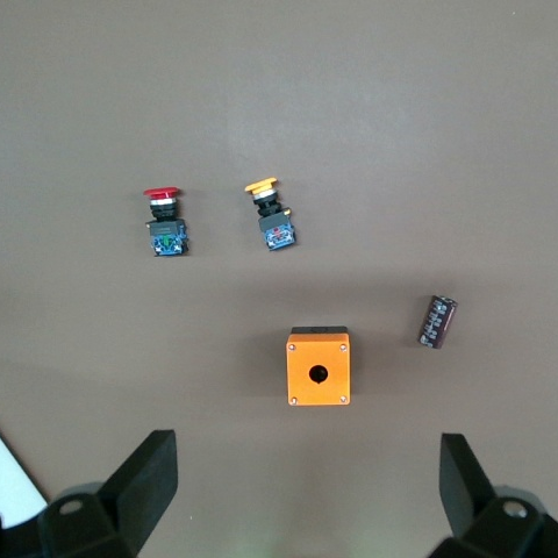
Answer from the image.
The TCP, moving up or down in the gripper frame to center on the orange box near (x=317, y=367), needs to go 85mm down.
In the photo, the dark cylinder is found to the right of the gripper.
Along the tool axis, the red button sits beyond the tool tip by 368mm.
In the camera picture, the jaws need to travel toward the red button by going up.
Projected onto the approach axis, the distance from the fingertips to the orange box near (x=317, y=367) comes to 359mm.
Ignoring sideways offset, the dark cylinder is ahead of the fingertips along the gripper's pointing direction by 381mm.
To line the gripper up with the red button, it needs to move 188mm to the left.
